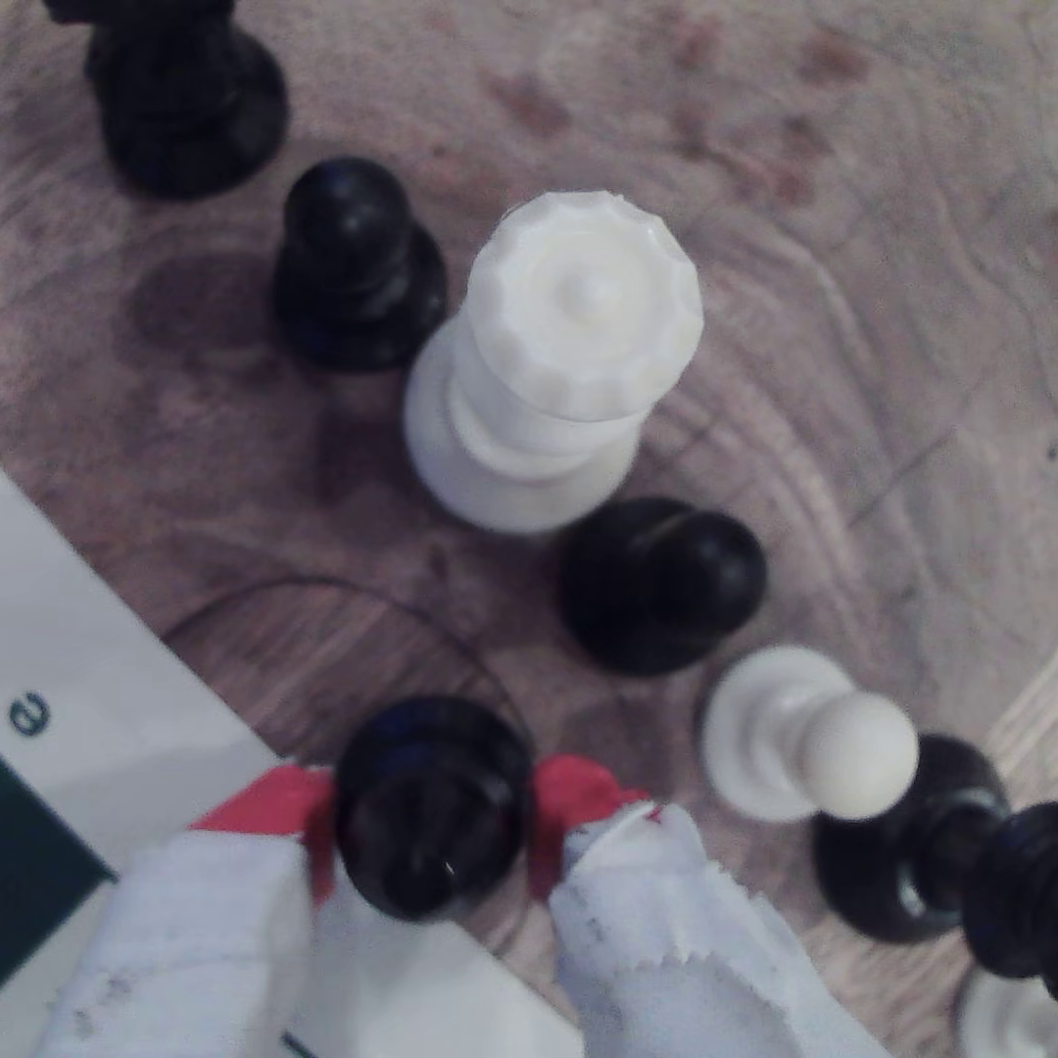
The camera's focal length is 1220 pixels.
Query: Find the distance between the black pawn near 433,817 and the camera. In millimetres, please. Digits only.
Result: 104
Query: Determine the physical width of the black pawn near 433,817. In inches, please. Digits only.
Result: 0.7
